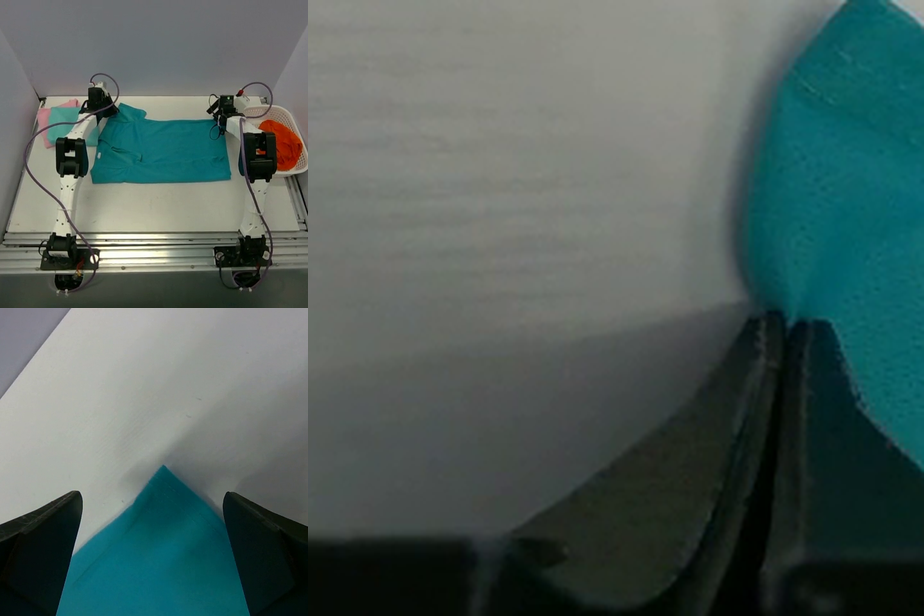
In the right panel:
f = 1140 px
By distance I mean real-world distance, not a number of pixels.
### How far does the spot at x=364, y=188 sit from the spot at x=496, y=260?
Roughly 17 millimetres.

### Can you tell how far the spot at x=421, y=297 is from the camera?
Roughly 141 millimetres.

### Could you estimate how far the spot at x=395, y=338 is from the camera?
Roughly 141 millimetres.

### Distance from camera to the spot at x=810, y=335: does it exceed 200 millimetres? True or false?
False.

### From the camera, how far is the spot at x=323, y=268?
Roughly 138 millimetres.

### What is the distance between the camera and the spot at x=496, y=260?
Roughly 143 millimetres.

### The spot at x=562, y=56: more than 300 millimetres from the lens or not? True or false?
False.

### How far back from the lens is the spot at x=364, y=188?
Roughly 138 millimetres.

